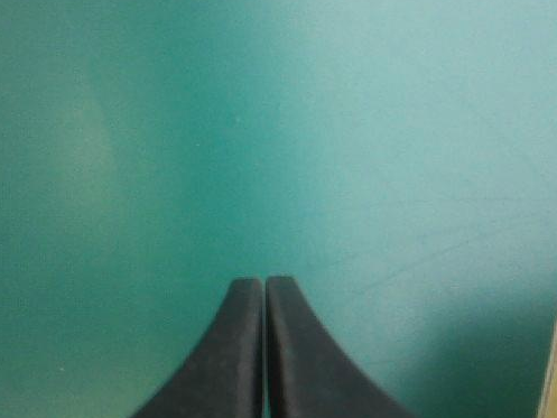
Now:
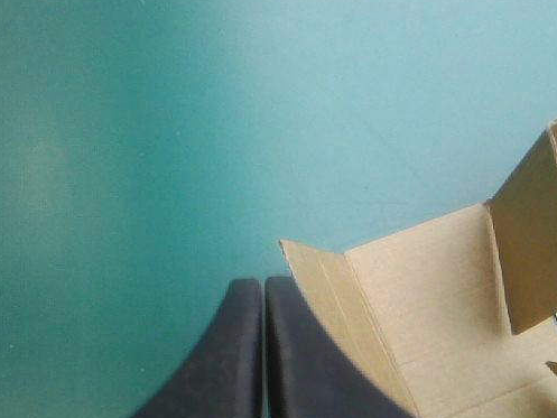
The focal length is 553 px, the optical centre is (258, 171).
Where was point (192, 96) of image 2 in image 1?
[251, 73]
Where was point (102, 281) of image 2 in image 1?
[157, 293]
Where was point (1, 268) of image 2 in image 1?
[45, 277]
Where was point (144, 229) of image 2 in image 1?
[202, 231]
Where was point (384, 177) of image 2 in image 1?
[489, 167]
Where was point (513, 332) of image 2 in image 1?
out of view
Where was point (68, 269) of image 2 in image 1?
[119, 279]
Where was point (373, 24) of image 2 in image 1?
out of view
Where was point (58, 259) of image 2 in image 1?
[107, 267]
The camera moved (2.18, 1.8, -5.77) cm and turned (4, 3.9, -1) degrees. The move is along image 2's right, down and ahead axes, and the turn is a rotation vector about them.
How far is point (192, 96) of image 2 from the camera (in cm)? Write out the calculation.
In image 1: (251, 73)
Lens distortion: small
With the camera's turn undone = (251, 73) rotated by (-4, -3.9, 1) degrees = (215, 112)
Shift in x = 215 - 192 = 23 px
Pixels from centre = 215 - 258 = -43 px
Depth = (focal length × move right - pixels from centre × move ahead) / shift = (553 × 2.18 - (-43) × (-5.77)) / 23 = (1205.54 - 248.11) / 23 = 957.43 / 23 = 41.6 cm
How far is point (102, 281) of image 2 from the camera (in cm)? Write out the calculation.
In image 1: (157, 293)
Lens distortion: small
With the camera's turn undone = (157, 293) rotated by (-4, -3.9, 1) degrees = (113, 334)
Shift in y = 334 - 281 = 53 px
Pixels from centre = 334 - 171 = 163 px
Depth = (focal length × move down - pixels from centre × move ahead) / shift = (553 × 1.8 - 163 × (-5.77)) / 53 = (995.4 - (-940.51)) / 53 = 1935.91 / 53 = 36.5 cm
